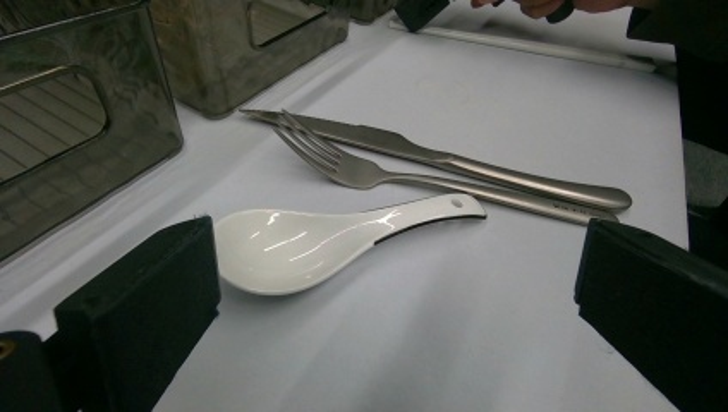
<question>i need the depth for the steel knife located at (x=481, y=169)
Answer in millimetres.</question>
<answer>211</answer>
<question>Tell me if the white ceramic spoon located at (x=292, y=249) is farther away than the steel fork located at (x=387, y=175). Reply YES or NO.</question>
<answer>NO</answer>
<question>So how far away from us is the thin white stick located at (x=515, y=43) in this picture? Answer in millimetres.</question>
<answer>334</answer>
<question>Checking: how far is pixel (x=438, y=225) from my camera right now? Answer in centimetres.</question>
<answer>18.6</answer>
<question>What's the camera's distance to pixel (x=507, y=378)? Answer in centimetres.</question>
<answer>14.1</answer>
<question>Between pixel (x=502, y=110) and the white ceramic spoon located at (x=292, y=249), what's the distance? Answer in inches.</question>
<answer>7.3</answer>
